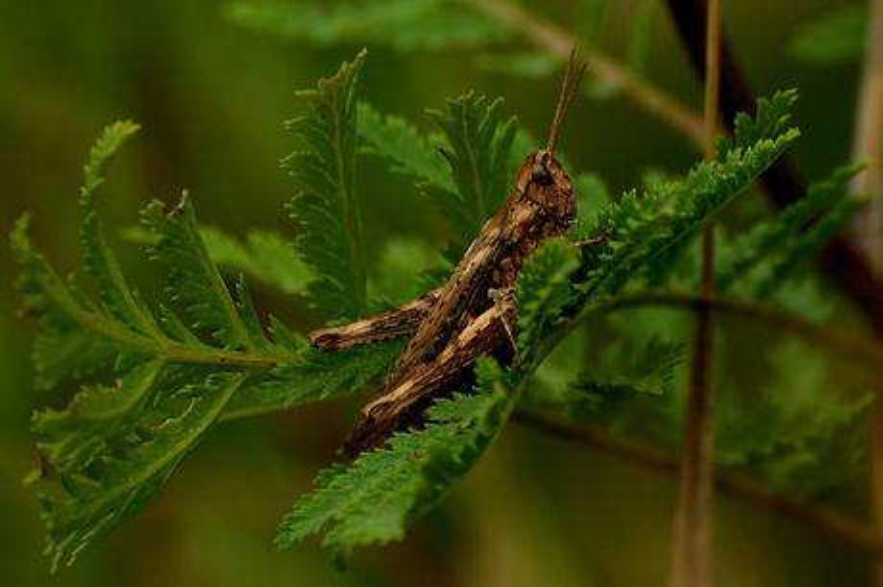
**Camera distance of the brown grasshopper at pixel (463, 296)?
A) 4 cm
B) 1 cm
C) 2 cm
D) 6 cm**
D)

